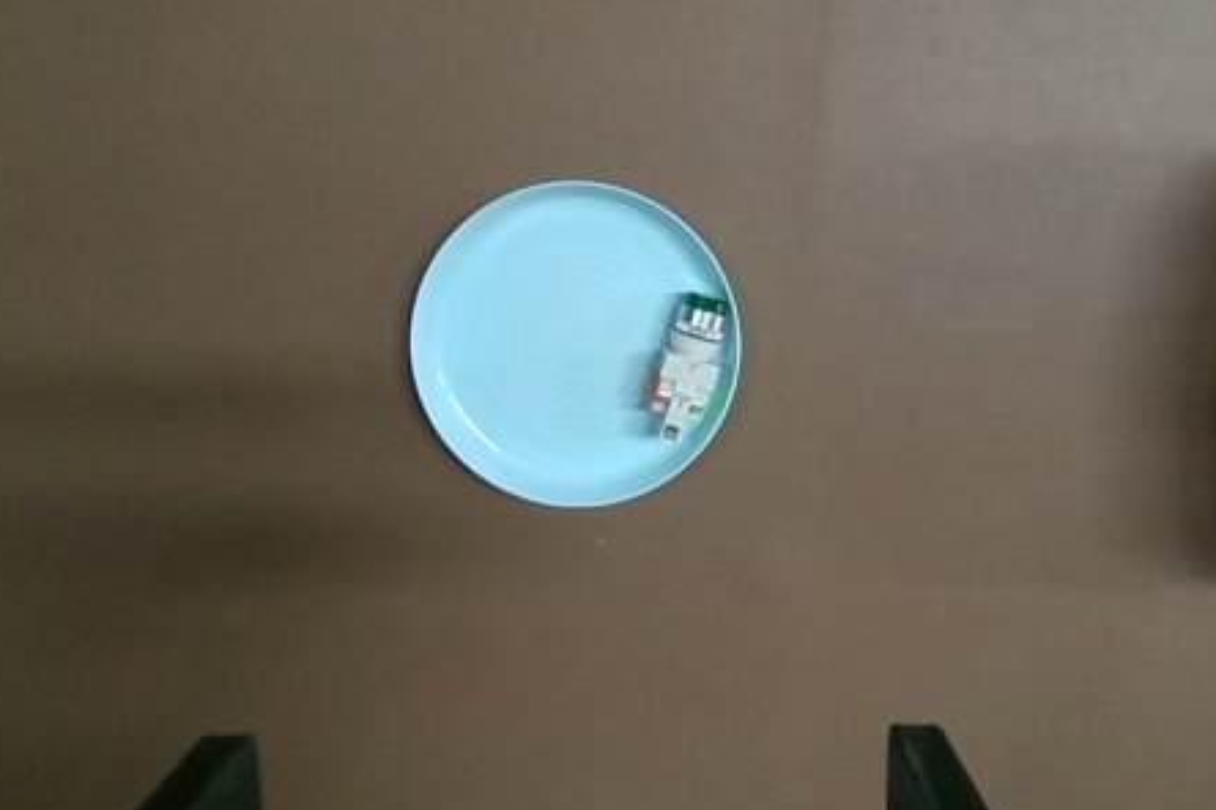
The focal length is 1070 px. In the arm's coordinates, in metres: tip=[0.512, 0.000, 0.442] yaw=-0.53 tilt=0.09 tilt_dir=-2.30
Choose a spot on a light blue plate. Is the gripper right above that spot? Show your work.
Light blue plate: at (543, 313)
Going straight down, the gripper lands at: (641, 330)
Gap right in the image ≈ -0.055 m
Gap up in the image ≈ 0.011 m
Image right, in the arm's axes = (cos(yaw), sin(yaw)) = (cos(-0.53), sin(-0.53)) = (0.863, -0.506)
Image up, in the arm's axes = (-sin(yaw), cos(yaw)) = (0.506, 0.863)
Move = gap right · image right + gap up · image up = -0.055 · (0.863, -0.506) + 0.011 · (0.506, 0.863) = (-0.042, 0.037) m
New position = tip + move = (0.512, 0.000) + (-0.042, 0.037) = (0.470, 0.037) m
Distance to move = √((-0.042)² + 0.037²) = 0.056 m
Lined up (within 0.02 m)? 0.056 ≥ 0.02, so no
